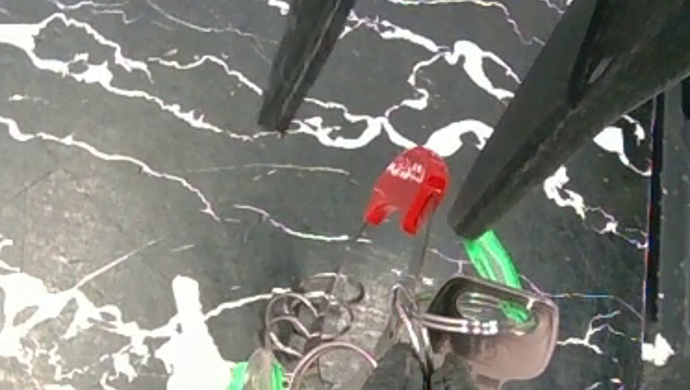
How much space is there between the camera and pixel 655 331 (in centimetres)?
34.4

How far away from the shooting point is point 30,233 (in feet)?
0.925

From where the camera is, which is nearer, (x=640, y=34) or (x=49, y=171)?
(x=640, y=34)

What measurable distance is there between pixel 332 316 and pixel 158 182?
0.079 m

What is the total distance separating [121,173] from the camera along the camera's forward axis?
0.980 feet

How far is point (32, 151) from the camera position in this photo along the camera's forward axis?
11.53 inches

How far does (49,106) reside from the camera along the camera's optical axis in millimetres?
301

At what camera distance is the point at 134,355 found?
0.275 m

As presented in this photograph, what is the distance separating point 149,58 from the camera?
1.047 feet

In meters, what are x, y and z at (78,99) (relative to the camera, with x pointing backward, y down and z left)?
(-0.305, -0.034, 0.095)

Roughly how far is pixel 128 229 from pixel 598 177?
0.674ft

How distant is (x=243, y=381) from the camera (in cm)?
28.0

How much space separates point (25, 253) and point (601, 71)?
218mm

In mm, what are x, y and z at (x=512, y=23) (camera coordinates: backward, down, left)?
(-381, -81, -80)

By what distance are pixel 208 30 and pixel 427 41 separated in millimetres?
95

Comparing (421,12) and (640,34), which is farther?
(421,12)

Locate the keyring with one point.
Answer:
[310,359]

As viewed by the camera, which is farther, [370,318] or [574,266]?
[574,266]
